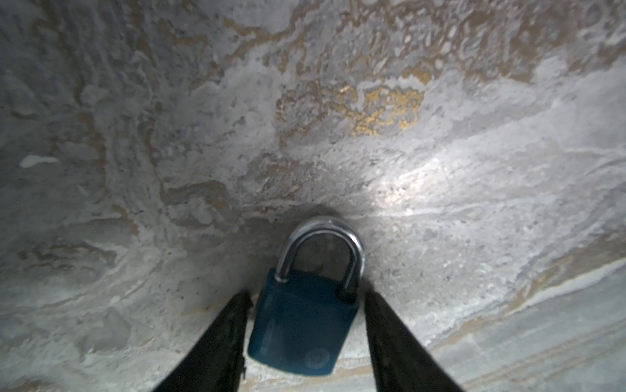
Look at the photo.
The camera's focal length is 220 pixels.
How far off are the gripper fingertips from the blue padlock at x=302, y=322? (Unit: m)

0.013

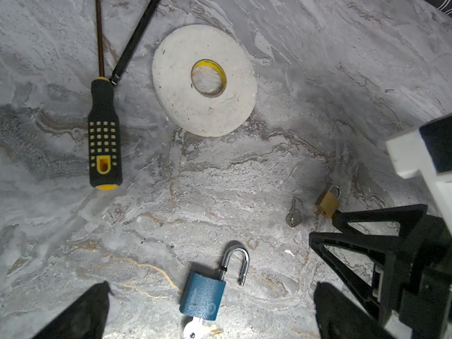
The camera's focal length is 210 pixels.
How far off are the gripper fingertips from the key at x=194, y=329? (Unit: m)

0.140

